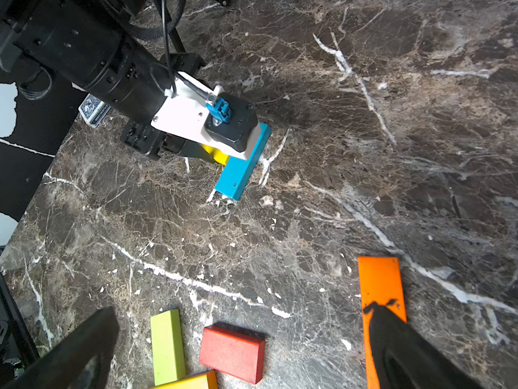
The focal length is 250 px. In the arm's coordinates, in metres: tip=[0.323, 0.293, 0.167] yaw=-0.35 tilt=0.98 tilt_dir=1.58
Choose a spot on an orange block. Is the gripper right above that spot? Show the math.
Orange block: pixel (380, 281)
Spot straight below the gripper: (318, 309)
Error right in the image ≈ 0.054 m
Error up in the image ≈ 0.020 m
Image right, in the arm's axes = (cos(yaw), sin(yaw)) = (cos(-0.35), sin(-0.35)) = (0.939, -0.343)
Image up, in the arm's axes = (-sin(yaw), cos(yaw)) = (0.343, 0.939)
Move = error right × image right + error up × image up = 0.054 × (0.939, -0.343) + 0.020 × (0.343, 0.939) = (0.058, 0.000) m
Target = tip + move = (0.323, 0.293) + (0.058, 0.000) = (0.381, 0.293) m
Length of the move = √(0.058² + 0.000²) = 0.058 m
Lined up (within 0.02 m)? 0.058 ≥ 0.02, so no
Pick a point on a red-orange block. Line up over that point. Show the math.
Red-orange block: pixel (232, 352)
Spot straight below the gripper: (318, 309)
Error right in the image ≈ -0.077 m
Error up in the image ≈ -0.036 m
Image right, in the arm's axes = (cos(yaw), sin(yaw)) = (cos(-0.35), sin(-0.35)) = (0.939, -0.343)
Image up, in the arm's axes = (-sin(yaw), cos(yaw)) = (0.343, 0.939)
Move = error right × image right + error up × image up = -0.077 × (0.939, -0.343) + (-0.036) × (0.343, 0.939) = (-0.085, -0.007) m
Target = tip + move = (0.323, 0.293) + (-0.085, -0.007) = (0.238, 0.286) m
Length of the move = √((-0.085)² + (-0.007)²) = 0.085 m
Lined up before moving (within 0.02 m)? 0.085 ≥ 0.02, so no
